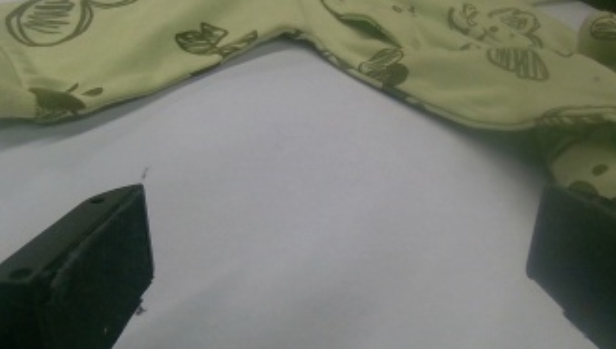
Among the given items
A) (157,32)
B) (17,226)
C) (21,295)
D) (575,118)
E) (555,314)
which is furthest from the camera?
(157,32)

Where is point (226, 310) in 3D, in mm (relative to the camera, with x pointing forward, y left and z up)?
(119, 24, -41)

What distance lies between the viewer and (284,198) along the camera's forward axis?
0.154 m

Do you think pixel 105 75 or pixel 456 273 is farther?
pixel 105 75

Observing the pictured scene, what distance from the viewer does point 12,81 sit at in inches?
5.68

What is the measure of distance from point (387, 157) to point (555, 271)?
0.336 feet

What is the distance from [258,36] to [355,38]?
6.0 centimetres

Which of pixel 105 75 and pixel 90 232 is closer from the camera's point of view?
pixel 90 232

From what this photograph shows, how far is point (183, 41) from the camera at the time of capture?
8.05 inches

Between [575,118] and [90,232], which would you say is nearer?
[90,232]

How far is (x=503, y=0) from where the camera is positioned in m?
0.349

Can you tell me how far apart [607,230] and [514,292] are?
80 millimetres

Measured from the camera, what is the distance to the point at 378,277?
139 millimetres

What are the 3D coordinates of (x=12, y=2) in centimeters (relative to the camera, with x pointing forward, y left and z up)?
(18.8, 13.8, 8.0)

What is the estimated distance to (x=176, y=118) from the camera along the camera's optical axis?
17.2 centimetres

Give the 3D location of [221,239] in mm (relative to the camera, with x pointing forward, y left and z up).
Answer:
(136, 30, -22)

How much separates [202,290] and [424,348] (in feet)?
0.235

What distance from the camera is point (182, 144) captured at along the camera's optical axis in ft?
0.532

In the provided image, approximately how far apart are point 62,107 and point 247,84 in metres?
0.082

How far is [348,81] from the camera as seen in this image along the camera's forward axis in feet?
0.721

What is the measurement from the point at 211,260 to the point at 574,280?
0.098 meters

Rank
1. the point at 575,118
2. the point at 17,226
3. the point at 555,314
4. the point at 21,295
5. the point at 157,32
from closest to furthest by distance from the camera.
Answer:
the point at 21,295
the point at 17,226
the point at 555,314
the point at 575,118
the point at 157,32

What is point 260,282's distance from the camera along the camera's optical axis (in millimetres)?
128
